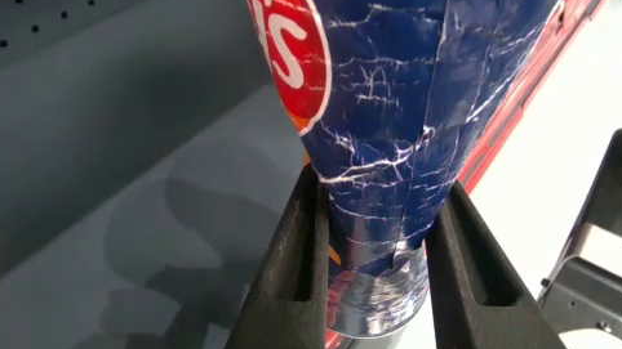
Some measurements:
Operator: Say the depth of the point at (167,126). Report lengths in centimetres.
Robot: about 31.6 cm
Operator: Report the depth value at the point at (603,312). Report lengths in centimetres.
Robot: about 41.7 cm
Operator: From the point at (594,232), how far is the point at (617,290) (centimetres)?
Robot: about 6.8 cm
